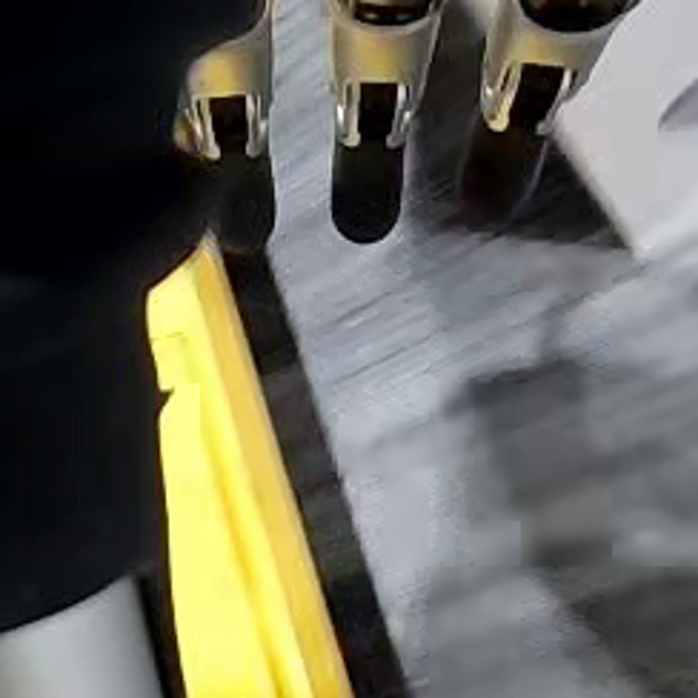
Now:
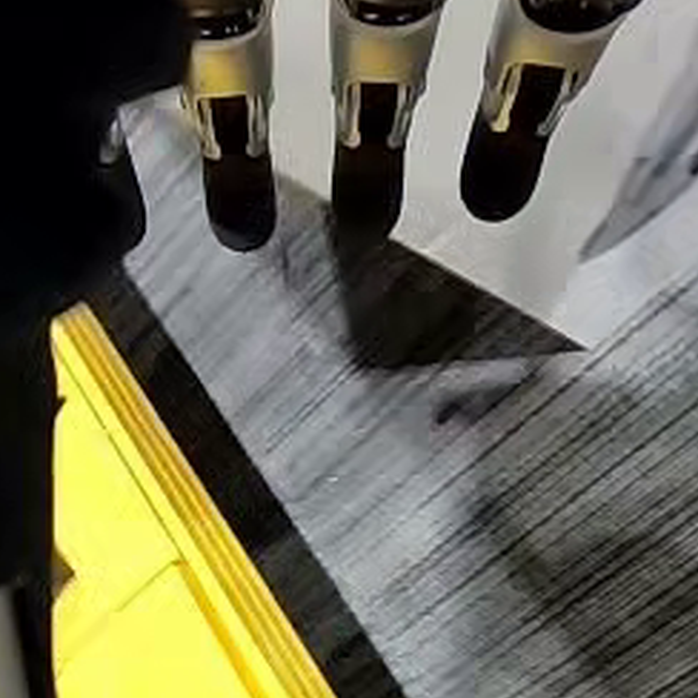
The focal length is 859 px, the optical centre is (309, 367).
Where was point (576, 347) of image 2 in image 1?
[625, 244]
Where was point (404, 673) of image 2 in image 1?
[366, 519]
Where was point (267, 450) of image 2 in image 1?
[295, 284]
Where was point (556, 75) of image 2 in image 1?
on the gripper
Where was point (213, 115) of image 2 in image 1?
on the gripper
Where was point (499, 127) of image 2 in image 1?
on the gripper
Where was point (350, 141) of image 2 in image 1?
on the gripper
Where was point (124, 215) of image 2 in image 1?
on the gripper
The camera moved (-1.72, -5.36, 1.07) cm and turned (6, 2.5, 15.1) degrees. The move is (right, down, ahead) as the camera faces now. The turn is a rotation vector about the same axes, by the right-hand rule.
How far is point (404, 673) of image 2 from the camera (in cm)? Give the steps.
In image 1: (366, 519)
Lens distortion: small
With the camera's turn undone = (366, 519) rotated by (-6, -2.5, -15.1) degrees = (380, 596)
Disparity in y = 596 − 673 = -77 px
Pixels from centre = 596 − 367 = 229 px
Depth = (focal length × move down − pixels from centre × move ahead) / disparity = (859 × (-5.36) − 229 × 1.07) / (-77) = (-4604.24 − 245.03) / (-77) = -4849.27 / (-77) = 63.0 cm
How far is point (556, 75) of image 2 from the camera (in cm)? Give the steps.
In image 1: it moves with the camera, so can't triangulate
Depth by eye ≈ 13.7 cm
